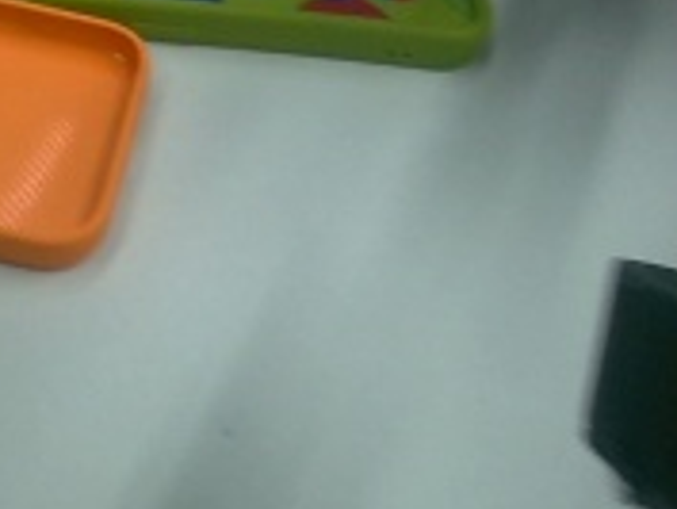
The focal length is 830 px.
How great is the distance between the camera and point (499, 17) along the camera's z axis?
27.6 cm

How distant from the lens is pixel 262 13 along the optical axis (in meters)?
0.232

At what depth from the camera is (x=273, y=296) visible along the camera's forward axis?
196 mm

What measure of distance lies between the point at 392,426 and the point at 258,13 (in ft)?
0.387

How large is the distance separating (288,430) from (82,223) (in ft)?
0.221

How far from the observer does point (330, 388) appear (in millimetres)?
188

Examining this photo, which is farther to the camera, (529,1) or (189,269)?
(529,1)

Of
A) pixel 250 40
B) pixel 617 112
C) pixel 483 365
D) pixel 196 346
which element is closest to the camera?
pixel 196 346

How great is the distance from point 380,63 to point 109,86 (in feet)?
0.263

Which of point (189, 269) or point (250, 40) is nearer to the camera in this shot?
point (189, 269)

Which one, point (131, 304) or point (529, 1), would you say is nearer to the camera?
point (131, 304)

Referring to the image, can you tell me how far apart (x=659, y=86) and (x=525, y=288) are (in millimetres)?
98

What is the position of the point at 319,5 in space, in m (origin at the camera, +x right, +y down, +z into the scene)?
(-0.006, -0.071, 0.241)

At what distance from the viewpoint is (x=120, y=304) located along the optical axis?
0.599ft

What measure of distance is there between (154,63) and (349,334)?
94mm

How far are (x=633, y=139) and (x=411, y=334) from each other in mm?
103

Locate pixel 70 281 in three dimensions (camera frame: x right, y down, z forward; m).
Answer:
(-0.061, 0.006, 0.182)

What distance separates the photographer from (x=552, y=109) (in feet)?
0.848

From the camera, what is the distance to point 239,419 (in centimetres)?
17.7

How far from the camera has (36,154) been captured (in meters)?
0.196

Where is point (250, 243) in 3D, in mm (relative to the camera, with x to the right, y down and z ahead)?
(-22, -3, 202)

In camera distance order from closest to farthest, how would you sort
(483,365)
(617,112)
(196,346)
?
(196,346), (483,365), (617,112)

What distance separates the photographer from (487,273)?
0.218 m
